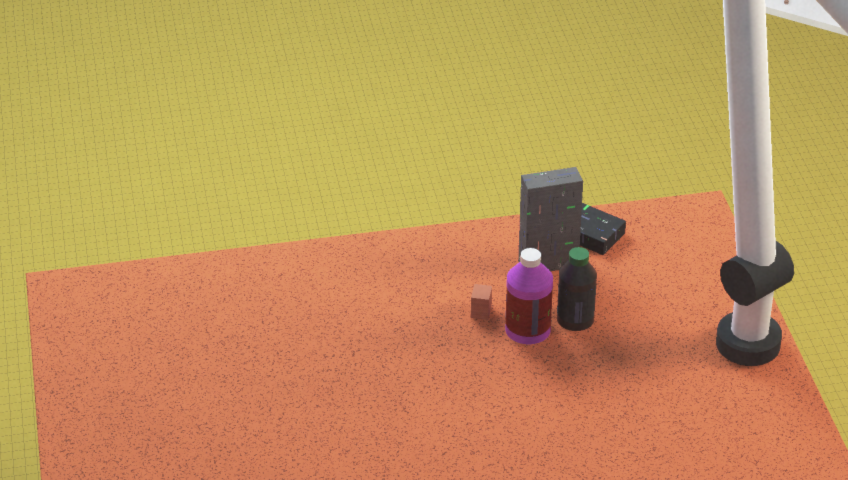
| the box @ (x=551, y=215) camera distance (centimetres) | 336 |
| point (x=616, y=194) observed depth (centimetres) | 464 |
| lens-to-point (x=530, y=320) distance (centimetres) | 327 |
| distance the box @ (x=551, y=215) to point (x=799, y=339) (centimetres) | 109 |
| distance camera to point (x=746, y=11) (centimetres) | 296 |
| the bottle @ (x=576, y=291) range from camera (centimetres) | 327 |
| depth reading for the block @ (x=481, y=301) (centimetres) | 332 |
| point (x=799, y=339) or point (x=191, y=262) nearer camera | point (x=191, y=262) |
